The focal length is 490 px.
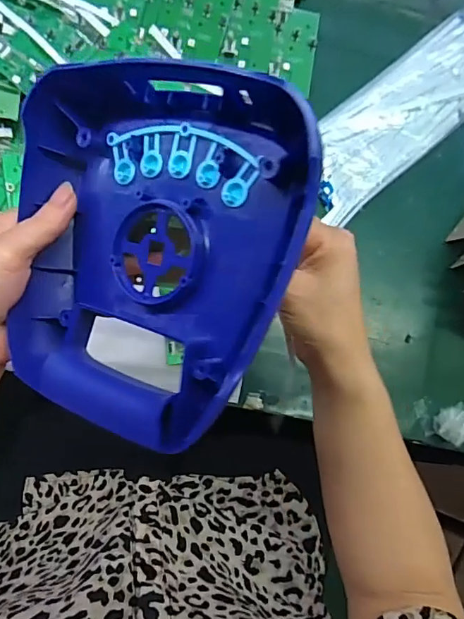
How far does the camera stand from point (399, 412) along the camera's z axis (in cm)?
48.5

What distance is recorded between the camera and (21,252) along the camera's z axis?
0.27m

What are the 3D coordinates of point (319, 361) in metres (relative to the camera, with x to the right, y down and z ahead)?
(0.054, 0.037, 0.311)

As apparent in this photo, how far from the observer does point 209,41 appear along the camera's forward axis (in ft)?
1.59

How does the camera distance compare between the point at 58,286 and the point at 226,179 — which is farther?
the point at 58,286

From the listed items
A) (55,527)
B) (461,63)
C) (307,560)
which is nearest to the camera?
(55,527)

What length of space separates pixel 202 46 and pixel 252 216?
0.30 meters

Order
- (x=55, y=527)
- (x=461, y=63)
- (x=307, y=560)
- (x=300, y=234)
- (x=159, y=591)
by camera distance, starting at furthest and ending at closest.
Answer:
(x=461, y=63)
(x=307, y=560)
(x=55, y=527)
(x=159, y=591)
(x=300, y=234)

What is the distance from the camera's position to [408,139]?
1.690 feet

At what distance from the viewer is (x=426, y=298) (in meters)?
0.50

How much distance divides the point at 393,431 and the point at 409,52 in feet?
1.27

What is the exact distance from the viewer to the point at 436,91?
20.66 inches

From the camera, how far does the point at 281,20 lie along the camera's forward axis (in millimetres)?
513

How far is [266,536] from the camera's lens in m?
0.45

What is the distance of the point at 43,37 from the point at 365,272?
1.157 feet

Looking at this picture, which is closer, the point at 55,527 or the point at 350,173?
the point at 55,527

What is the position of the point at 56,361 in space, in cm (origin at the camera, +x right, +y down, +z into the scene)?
(-10.4, 3.3, 27.4)

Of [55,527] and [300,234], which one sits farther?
[55,527]

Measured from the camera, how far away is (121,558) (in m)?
0.32

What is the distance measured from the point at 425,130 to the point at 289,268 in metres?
0.35

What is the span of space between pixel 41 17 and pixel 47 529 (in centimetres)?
45.4

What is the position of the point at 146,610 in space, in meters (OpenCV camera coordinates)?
(-0.052, 0.184, 0.264)

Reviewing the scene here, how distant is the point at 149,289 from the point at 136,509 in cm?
22.7
